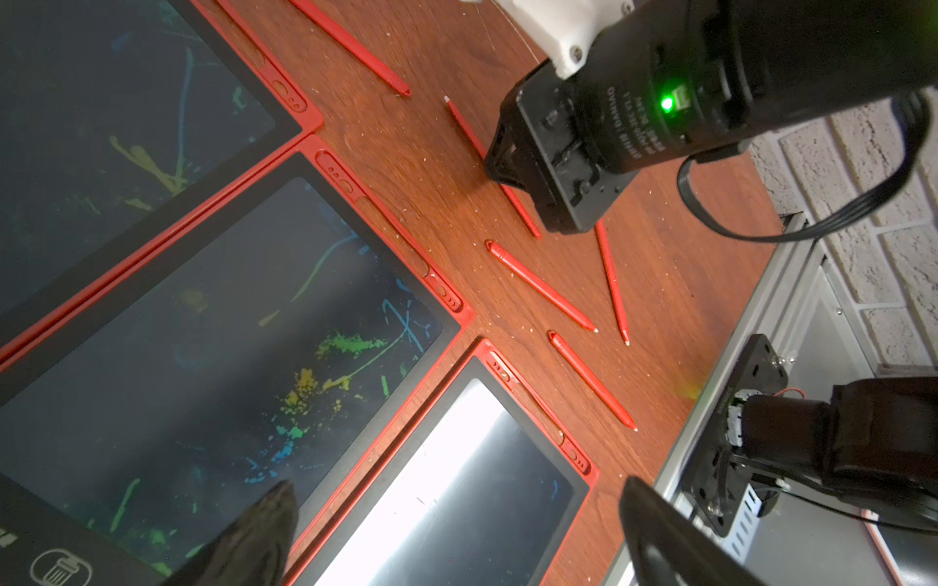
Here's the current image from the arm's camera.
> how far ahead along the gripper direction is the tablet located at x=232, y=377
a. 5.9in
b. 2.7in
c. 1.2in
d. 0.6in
b. 2.7in
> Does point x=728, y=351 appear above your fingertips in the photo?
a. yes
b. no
a. yes
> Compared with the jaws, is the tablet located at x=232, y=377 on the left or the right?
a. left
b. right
a. left
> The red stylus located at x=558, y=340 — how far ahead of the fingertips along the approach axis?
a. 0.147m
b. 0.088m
a. 0.147m
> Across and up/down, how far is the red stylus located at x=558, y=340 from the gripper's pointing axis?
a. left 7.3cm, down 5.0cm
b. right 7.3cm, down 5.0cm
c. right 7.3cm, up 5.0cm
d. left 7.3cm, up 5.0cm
b. right 7.3cm, down 5.0cm
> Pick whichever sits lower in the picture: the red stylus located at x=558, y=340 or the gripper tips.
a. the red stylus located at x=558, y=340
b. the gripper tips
b. the gripper tips
